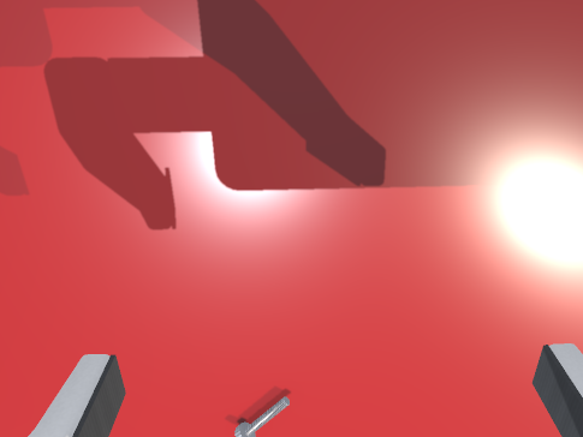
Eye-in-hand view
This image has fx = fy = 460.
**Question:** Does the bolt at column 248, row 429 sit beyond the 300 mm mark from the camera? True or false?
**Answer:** False.

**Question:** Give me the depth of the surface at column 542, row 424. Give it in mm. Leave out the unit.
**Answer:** 223

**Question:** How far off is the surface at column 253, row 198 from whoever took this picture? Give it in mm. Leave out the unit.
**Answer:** 164

